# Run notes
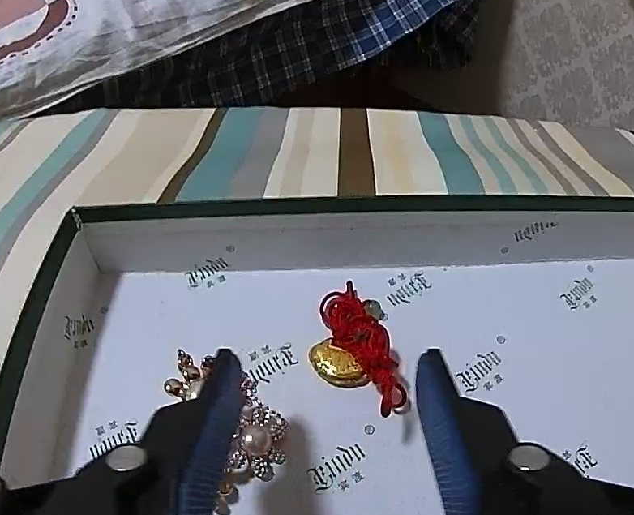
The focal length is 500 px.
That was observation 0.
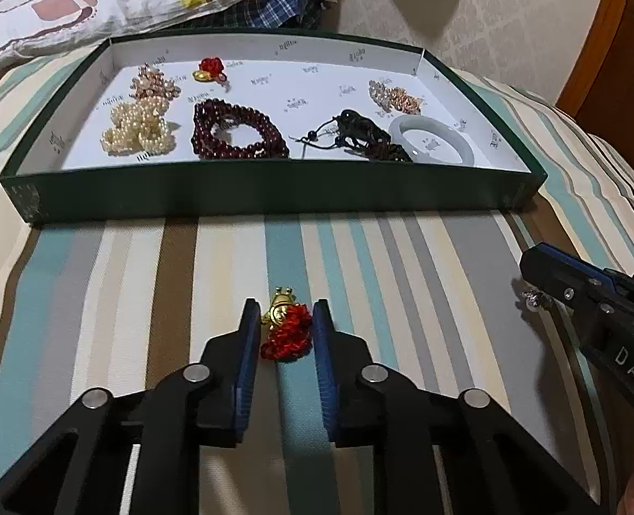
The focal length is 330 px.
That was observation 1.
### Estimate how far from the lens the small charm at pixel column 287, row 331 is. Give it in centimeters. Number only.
12.8

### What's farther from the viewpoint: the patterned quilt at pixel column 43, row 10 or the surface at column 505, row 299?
patterned quilt at pixel column 43, row 10

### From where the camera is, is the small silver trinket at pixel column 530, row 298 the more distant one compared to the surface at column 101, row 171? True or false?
True

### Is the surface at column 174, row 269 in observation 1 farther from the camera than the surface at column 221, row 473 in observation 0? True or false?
True

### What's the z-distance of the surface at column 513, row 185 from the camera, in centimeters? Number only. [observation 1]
18.5

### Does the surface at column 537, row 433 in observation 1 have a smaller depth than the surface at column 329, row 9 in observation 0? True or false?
True

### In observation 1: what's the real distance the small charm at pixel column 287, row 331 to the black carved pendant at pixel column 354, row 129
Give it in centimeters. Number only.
14.7

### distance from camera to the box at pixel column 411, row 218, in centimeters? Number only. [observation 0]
17.8

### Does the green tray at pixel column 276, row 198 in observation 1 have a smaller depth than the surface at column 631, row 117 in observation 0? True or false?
True

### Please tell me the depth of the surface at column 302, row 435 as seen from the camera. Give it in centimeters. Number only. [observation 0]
15.1

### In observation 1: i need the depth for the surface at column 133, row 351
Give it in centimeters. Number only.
11.4

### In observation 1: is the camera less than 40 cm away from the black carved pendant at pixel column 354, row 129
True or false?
True

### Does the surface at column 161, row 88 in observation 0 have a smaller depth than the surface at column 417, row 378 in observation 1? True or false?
False

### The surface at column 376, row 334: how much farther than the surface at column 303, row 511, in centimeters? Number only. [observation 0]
2.9

